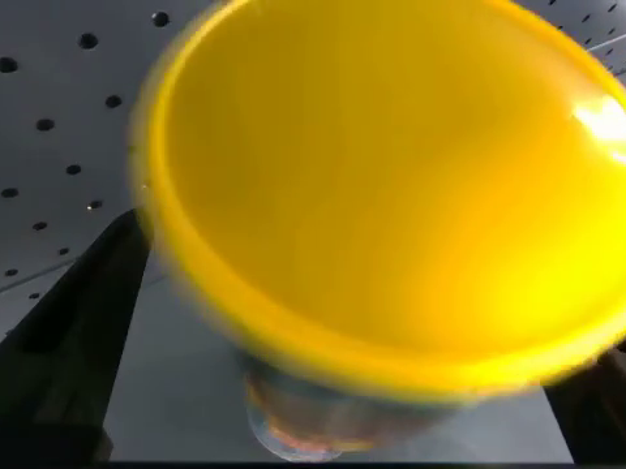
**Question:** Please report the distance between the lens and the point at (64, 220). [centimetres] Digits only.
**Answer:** 22

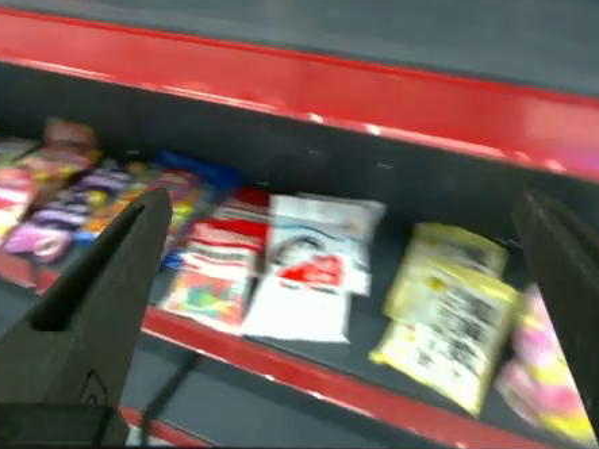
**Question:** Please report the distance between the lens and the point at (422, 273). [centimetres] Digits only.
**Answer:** 64

